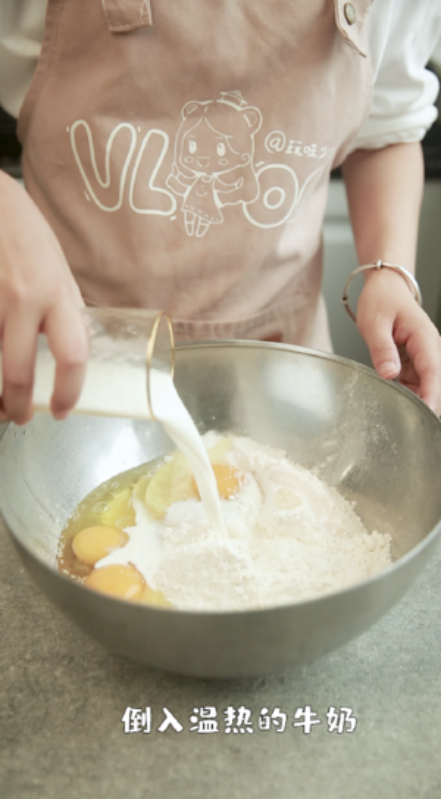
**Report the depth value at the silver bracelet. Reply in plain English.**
That's 33.2 inches.

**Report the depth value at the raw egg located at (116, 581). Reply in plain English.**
That's 26.0 inches.

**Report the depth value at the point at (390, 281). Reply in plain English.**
That's 32.6 inches.

